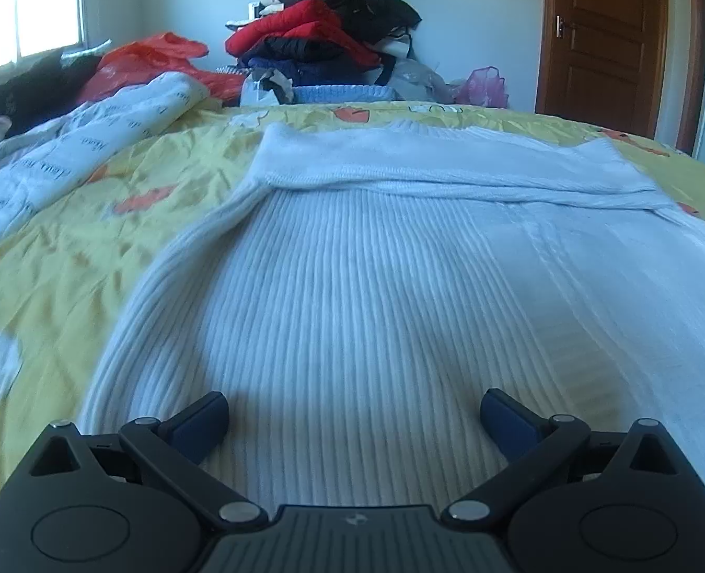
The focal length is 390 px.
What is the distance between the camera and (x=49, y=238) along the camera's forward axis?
27.7 cm

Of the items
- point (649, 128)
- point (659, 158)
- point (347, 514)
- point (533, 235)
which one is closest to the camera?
point (347, 514)

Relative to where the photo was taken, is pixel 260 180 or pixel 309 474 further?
pixel 260 180

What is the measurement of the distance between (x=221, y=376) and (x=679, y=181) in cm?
64.7

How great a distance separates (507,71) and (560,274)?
7.465ft

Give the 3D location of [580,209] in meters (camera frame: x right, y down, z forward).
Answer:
(0.201, -0.070, 0.302)

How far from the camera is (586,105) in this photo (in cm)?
191.2

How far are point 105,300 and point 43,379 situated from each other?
6.6 centimetres

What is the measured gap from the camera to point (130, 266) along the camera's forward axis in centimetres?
23.6

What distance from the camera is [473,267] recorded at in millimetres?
220

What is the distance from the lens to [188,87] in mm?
580

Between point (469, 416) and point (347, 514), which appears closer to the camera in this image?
point (347, 514)

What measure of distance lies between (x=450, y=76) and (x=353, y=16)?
0.72 meters

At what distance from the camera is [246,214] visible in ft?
0.90

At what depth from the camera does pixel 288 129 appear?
1.341 ft

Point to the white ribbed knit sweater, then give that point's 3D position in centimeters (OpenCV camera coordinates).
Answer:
(360, 280), at (0.4, -0.3, 20.9)

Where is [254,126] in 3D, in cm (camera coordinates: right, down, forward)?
(-14.4, -23.6, 53.2)

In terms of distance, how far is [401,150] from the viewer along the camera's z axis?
1.160 feet

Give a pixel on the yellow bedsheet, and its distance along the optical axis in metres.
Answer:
(46,269), 0.236 metres
